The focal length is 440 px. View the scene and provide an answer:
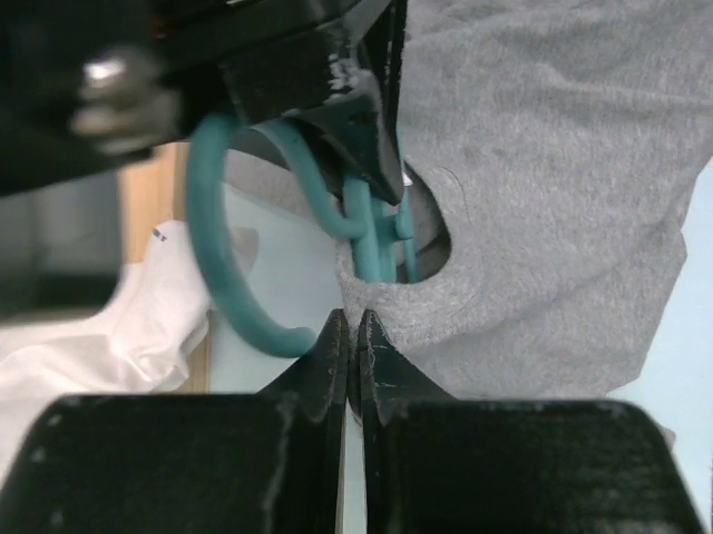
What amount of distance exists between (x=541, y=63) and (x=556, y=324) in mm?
167

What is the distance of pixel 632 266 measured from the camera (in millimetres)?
276

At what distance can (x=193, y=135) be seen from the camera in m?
0.082

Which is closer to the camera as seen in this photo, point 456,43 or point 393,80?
point 393,80

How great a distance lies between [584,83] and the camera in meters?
0.271

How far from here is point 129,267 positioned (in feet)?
1.477

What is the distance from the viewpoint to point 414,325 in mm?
167

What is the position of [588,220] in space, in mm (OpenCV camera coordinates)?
(143, -28, 271)

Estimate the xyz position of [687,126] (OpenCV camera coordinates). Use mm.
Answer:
(195, -83, 256)

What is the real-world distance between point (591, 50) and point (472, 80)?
0.237 ft

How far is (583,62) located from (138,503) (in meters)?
0.321

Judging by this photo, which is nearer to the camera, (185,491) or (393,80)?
(185,491)

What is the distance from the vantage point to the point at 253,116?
0.089 m

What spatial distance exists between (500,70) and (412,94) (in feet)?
0.193

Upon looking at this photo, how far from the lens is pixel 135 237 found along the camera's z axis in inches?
17.71

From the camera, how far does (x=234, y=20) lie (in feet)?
0.232

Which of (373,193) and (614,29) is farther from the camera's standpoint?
(614,29)
